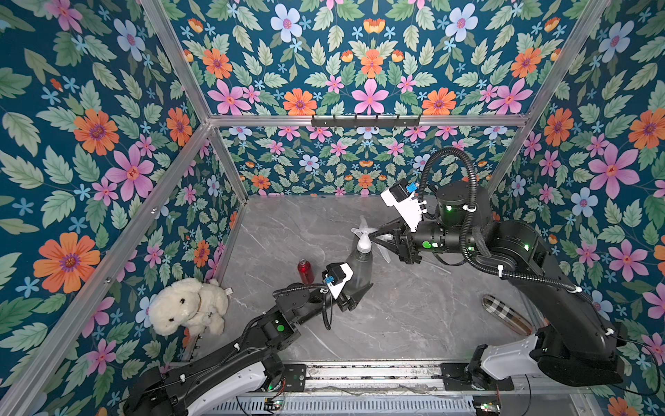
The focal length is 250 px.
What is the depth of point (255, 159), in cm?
110.0
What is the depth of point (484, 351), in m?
0.662
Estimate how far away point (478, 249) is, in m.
0.415
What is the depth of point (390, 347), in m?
0.811
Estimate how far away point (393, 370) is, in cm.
76.6
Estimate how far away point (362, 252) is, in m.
0.562
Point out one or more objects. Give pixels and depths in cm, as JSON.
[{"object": "metal base rail", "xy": [297, 377], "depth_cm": 75.2}, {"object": "cream plush teddy bear", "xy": [198, 307], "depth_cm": 77.0}, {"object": "striped oblong case", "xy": [492, 304], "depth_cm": 86.1}, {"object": "small red object", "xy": [304, 267], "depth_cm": 88.0}]
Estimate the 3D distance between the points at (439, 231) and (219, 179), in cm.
97.6
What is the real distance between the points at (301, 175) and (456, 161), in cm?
69.7
